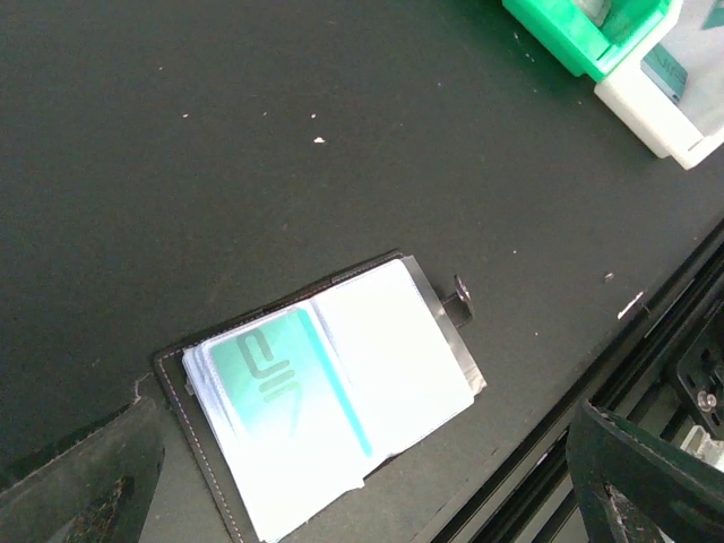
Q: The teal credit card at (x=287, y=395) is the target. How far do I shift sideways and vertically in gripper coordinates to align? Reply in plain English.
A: You'd move 0.039 metres left and 0.075 metres down.
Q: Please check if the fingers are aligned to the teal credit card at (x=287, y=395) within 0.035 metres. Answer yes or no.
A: No.
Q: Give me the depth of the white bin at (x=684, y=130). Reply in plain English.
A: Its depth is about 0.397 metres.
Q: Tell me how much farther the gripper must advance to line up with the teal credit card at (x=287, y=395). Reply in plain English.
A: I'd say 0.097 metres.
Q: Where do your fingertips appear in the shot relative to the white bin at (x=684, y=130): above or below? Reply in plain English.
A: In the shot, the fingertips are below the white bin at (x=684, y=130).
